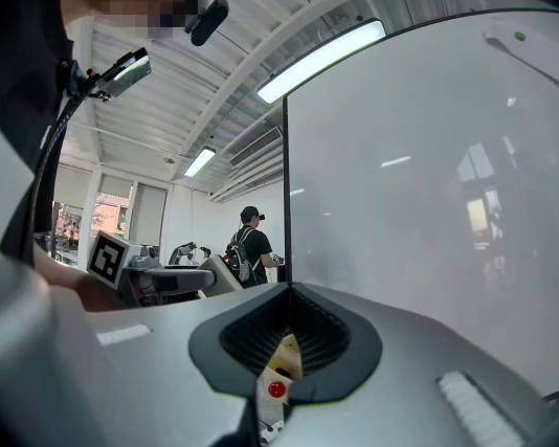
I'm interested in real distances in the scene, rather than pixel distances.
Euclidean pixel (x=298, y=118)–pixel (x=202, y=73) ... 1.710 metres
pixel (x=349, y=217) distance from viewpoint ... 0.286 metres
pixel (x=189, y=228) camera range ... 3.915 metres
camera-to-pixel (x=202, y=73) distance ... 1.160 metres
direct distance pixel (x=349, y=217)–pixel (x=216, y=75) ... 1.967 metres
